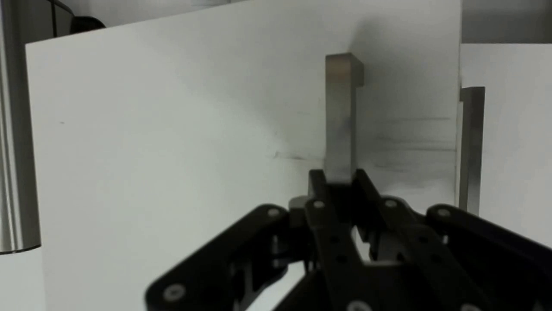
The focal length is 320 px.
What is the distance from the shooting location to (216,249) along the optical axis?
0.326 ft

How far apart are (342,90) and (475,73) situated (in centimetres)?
22.4

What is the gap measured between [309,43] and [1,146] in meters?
0.464

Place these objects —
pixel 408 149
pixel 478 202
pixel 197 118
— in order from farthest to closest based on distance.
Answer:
pixel 478 202 → pixel 197 118 → pixel 408 149

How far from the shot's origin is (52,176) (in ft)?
0.905

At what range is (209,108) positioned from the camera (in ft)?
0.708

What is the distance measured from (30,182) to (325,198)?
488 mm

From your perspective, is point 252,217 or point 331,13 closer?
point 252,217

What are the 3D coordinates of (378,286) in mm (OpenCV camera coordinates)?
(27, 35, 86)

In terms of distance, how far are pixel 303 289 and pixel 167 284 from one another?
0.037 metres

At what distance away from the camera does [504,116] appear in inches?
12.04

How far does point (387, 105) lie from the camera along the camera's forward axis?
18.2 cm

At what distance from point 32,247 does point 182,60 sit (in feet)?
1.398

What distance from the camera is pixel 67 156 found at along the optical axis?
0.267 metres

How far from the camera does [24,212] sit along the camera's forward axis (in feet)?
1.464

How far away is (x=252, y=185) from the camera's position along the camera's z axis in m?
0.213

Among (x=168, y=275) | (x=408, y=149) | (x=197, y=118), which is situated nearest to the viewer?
(x=168, y=275)

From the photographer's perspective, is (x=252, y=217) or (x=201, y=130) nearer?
(x=252, y=217)

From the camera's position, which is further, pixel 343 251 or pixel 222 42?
pixel 222 42

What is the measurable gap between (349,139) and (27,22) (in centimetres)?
50.9

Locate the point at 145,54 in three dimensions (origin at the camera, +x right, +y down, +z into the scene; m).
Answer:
(-0.095, -0.073, 0.227)

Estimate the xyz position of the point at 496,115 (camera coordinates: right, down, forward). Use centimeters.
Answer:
(21.0, -4.0, 30.6)

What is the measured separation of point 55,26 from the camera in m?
0.483
